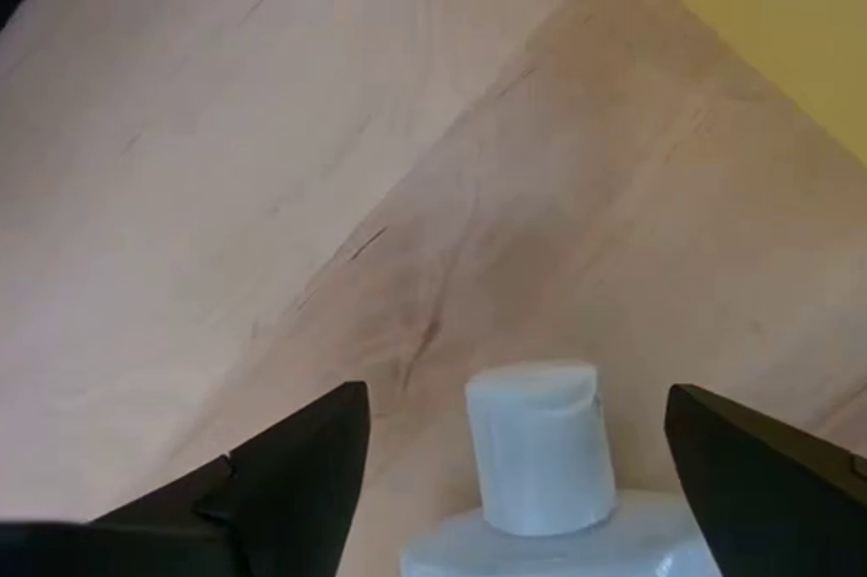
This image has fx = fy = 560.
Edge to edge, how wide is the round cap seen at (533, 401)? (Unit: cm) Round it. Digits only. 3
What distance is the round cap seen at (533, 401) from the camera at? (Unit: cm) Round it. Digits only. 12
Checking: how far is the white bottle seen at (568, 548) from my camera right now? (Unit: cm) Round it. Digits only. 11
